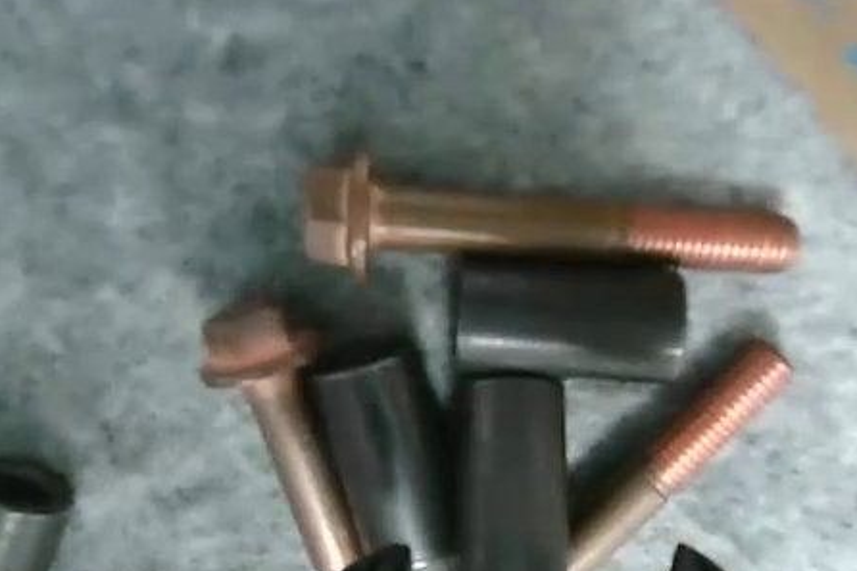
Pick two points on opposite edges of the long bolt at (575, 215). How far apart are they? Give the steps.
True size ≈ 7.2 cm
Edges: (306, 215), (784, 215)
Size in the image = 784 - 306 = 478 px
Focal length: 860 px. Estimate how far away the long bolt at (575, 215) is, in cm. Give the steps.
Distance = focal length * true size / size in the image = 860 * 7.2 / 478 = 13.0 cm
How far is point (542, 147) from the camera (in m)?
0.135
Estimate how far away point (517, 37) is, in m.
0.130
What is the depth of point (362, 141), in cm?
13.4
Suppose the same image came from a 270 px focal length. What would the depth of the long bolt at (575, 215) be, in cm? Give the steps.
Distance = focal length * true size / size in the image = 270 * 7.2 / 478 = 4.1 cm
